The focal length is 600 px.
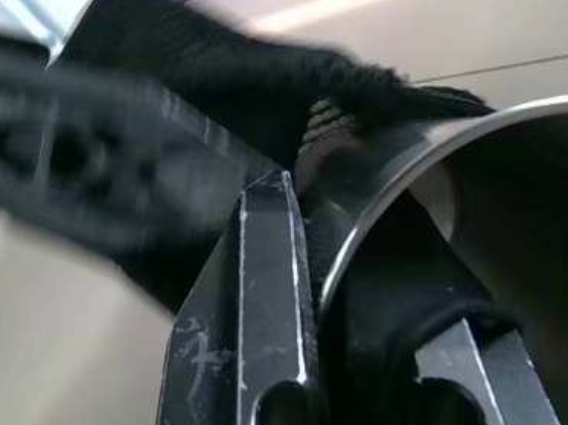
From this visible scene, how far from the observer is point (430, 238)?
72 mm

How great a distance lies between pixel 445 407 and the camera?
2.30 inches

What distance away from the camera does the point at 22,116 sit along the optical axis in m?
0.092

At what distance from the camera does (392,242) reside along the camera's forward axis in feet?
0.234

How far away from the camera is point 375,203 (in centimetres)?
6.9

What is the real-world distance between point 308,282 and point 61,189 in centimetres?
4.7

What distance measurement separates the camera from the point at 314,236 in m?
0.075

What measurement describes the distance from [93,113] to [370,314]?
0.054 metres

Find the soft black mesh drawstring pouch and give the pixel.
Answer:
(226, 79)

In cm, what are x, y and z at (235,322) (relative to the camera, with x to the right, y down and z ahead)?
(-0.5, 1.1, 6.2)

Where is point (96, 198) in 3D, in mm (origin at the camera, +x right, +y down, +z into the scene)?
(-30, -2, 95)

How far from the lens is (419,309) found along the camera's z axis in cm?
6.3

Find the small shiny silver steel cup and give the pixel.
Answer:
(562, 291)

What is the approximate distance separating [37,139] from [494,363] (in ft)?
0.235

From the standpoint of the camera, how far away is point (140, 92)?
9.3 cm
